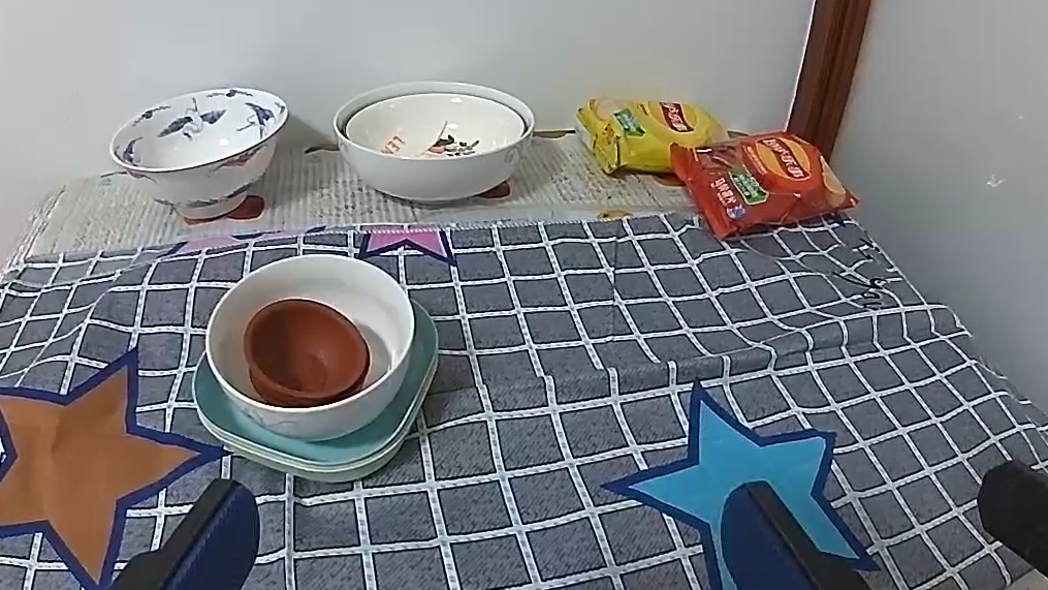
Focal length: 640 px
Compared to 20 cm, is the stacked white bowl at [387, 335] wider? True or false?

false

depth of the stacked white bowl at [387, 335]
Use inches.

Roughly 14.7 in from the viewpoint.

